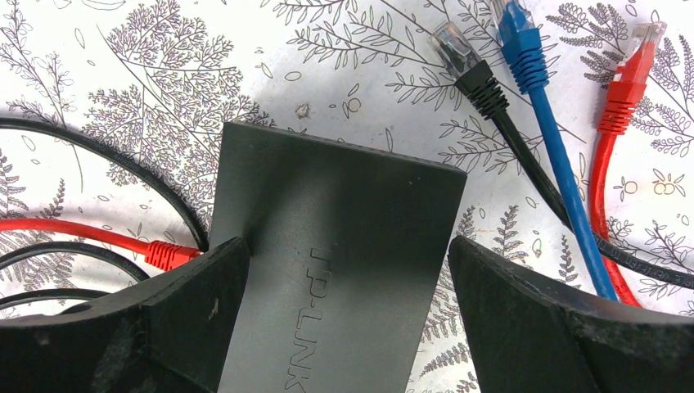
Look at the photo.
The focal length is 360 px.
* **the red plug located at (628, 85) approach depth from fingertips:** 0.044 meters
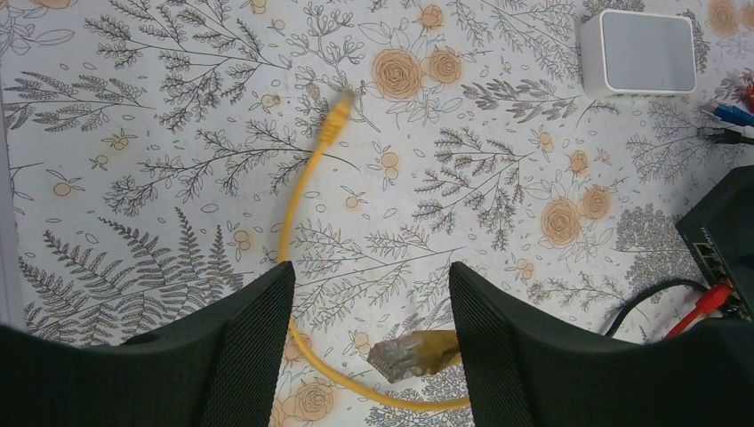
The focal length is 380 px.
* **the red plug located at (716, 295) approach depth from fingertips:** 0.086 meters
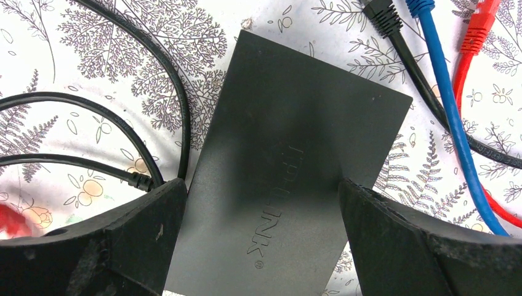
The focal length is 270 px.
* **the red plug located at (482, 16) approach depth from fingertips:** 0.072 meters
